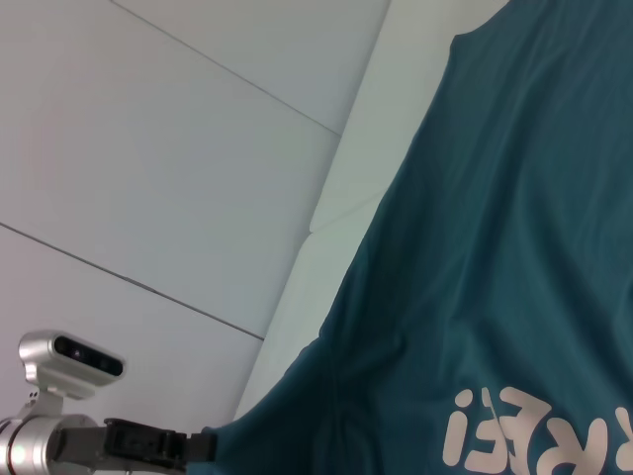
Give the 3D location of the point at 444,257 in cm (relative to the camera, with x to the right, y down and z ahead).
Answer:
(10.7, 1.5, 52.5)

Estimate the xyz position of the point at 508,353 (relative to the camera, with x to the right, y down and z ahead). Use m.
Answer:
(0.122, 0.074, 0.393)

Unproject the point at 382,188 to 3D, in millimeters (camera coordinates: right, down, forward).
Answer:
(76, -66, 756)

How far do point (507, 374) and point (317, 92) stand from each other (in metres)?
0.789

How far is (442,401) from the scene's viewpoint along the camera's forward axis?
42.5 centimetres

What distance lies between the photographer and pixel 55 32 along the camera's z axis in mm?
911

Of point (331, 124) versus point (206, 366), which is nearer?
point (206, 366)

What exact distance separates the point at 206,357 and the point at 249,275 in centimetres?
14.4

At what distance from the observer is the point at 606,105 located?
1.393 feet

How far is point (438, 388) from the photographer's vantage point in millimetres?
433

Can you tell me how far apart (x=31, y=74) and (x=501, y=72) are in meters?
0.677

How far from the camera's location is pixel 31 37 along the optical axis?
0.896m

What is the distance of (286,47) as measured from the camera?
1.066m

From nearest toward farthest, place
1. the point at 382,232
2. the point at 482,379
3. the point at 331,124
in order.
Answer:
the point at 482,379
the point at 382,232
the point at 331,124

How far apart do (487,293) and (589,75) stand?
0.184 metres

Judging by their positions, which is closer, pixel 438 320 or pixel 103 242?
pixel 438 320

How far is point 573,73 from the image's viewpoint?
0.480 meters

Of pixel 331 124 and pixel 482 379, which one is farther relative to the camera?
pixel 331 124

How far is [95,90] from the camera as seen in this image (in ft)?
3.017

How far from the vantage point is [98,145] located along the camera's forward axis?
2.970ft

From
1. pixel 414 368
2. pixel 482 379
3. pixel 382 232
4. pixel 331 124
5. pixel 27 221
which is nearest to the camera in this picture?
pixel 482 379

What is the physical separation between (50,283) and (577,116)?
70.9cm

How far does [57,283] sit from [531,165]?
2.183 feet
